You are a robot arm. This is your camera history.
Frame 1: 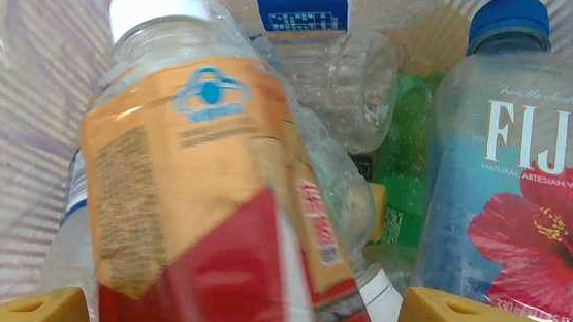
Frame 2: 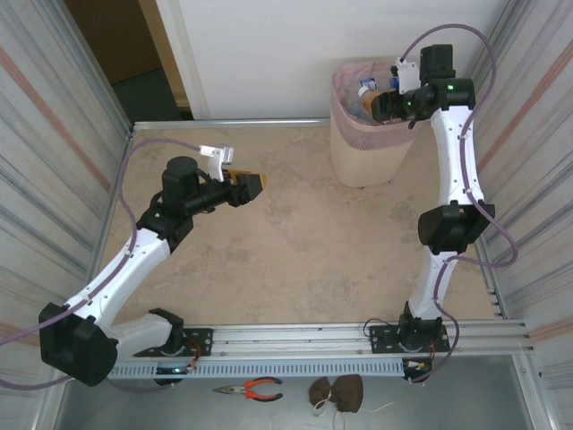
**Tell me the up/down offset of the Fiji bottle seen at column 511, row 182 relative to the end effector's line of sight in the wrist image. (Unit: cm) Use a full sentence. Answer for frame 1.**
Relative to where the jaws point in the wrist view, the Fiji bottle seen at column 511, row 182 is 0.4 centimetres up.

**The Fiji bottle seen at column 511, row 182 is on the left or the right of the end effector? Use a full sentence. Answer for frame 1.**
Relative to my fingers, the Fiji bottle seen at column 511, row 182 is on my right.

